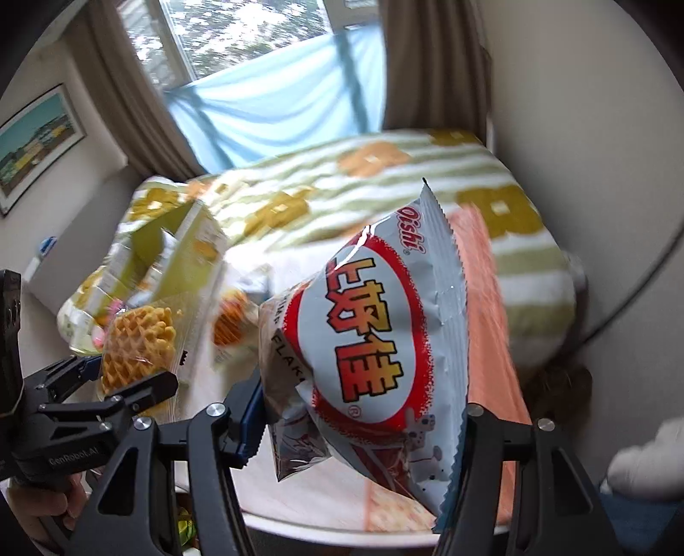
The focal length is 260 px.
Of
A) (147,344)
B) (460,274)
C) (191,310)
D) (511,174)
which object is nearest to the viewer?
(460,274)

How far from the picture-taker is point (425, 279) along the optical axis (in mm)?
76

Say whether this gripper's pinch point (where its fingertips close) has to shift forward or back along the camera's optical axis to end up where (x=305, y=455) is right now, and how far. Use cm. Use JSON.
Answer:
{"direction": "back", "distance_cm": 4.0}

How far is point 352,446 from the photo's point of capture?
0.213 feet

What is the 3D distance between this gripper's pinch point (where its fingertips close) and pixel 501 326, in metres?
0.17

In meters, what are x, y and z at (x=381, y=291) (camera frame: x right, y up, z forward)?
(0.011, 0.000, 0.075)

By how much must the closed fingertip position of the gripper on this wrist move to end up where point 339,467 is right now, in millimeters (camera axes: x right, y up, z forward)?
(-4, -138, 89)

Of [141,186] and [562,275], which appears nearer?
[562,275]

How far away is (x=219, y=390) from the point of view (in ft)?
0.99

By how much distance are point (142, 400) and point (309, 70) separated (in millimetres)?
1531

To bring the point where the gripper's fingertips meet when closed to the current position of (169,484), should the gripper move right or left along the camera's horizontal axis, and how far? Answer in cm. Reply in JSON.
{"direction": "left", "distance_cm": 5.6}

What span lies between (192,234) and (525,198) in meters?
0.82

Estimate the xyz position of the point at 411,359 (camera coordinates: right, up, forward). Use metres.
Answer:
(0.018, -0.018, 0.065)

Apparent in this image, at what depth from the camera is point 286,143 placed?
4.464ft

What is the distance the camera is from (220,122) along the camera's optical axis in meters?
1.21

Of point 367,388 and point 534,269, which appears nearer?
point 367,388

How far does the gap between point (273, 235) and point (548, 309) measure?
2.512 feet

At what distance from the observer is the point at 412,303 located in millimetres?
72

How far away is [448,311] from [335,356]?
3.6cm

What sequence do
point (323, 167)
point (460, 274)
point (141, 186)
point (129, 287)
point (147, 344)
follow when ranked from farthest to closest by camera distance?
point (141, 186), point (323, 167), point (129, 287), point (147, 344), point (460, 274)

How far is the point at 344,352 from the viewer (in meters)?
0.07

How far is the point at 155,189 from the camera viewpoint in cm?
111.1

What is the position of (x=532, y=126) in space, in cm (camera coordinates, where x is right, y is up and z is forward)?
(67.9, 59.0, 60.6)

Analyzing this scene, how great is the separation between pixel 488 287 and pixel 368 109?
1378 mm

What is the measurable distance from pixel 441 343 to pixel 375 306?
21 millimetres

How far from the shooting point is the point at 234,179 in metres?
1.07

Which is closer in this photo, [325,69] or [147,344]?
[147,344]
